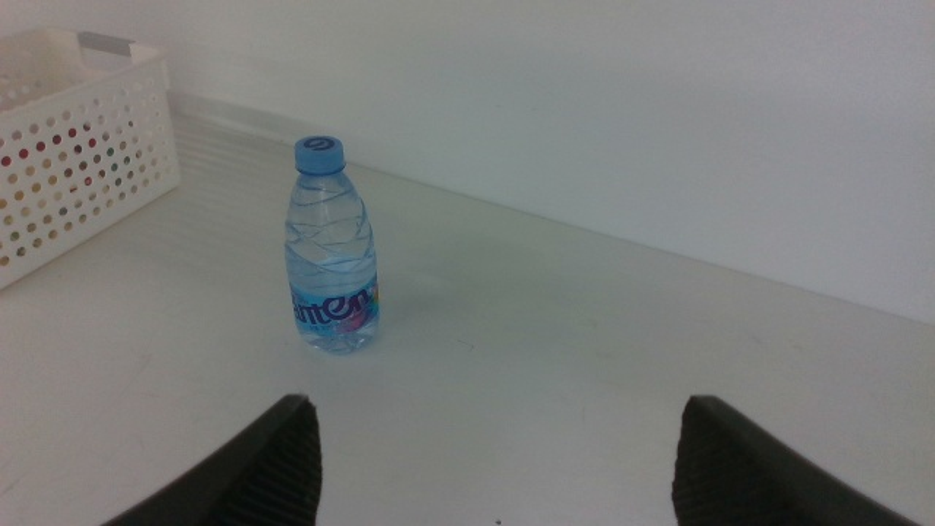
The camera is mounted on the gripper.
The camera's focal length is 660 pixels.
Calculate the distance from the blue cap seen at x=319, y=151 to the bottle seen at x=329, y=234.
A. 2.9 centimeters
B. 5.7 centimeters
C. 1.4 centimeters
B.
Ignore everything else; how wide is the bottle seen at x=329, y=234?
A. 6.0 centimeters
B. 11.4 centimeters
A.
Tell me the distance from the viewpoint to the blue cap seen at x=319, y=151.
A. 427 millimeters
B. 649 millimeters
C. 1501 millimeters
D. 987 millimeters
A.
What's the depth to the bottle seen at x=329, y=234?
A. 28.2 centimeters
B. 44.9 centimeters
B.
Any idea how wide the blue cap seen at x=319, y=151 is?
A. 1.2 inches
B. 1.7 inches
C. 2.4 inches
A.
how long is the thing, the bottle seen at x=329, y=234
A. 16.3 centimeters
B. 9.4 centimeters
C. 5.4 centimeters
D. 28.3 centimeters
A.
